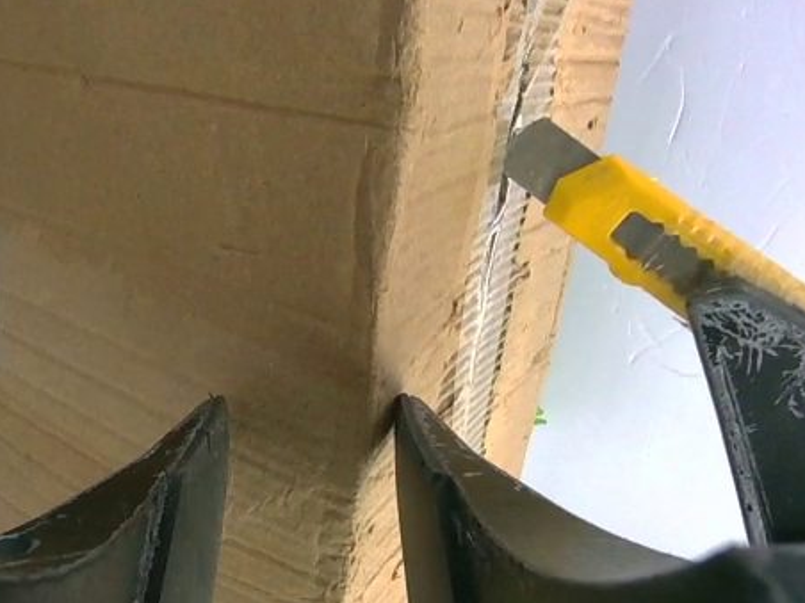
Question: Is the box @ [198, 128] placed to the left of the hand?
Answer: yes

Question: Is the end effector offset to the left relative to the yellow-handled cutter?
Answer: yes

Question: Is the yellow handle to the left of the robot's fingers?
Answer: no

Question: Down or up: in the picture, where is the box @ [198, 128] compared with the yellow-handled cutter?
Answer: up

